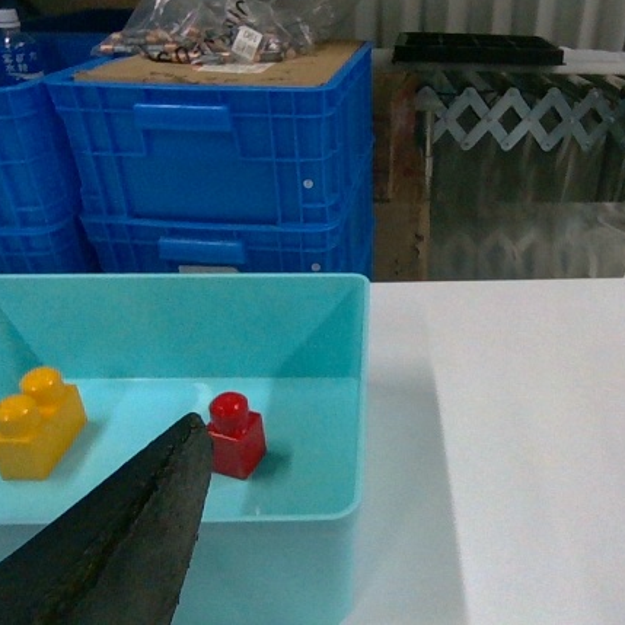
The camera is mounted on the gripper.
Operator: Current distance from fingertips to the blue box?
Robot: ~403 millimeters
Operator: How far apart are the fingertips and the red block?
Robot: ~322 millimeters
